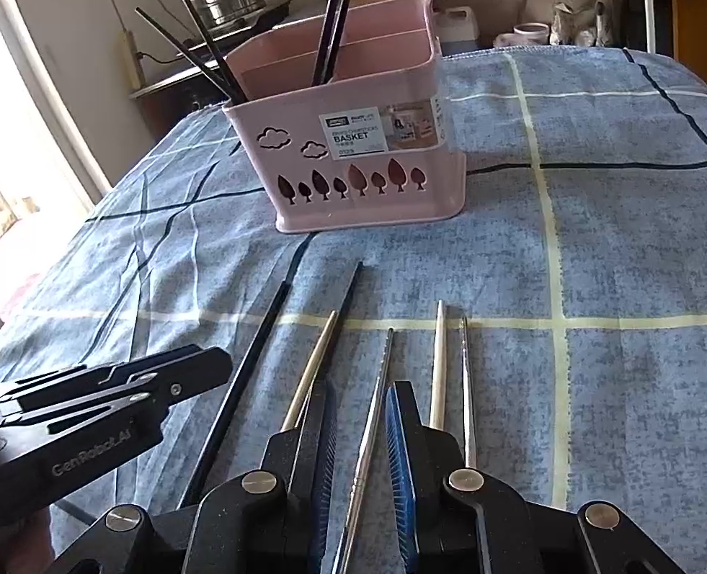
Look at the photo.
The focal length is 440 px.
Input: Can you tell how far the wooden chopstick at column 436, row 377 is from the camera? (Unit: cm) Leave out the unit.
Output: 20.7
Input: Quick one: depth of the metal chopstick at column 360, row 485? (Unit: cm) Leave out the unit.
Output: 18.0
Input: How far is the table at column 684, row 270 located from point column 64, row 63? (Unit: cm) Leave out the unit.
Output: 166.2
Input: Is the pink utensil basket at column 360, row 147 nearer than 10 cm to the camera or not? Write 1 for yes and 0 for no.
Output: 0
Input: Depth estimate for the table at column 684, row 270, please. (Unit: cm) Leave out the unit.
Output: 20.0
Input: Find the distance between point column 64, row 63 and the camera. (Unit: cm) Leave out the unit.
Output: 112.2
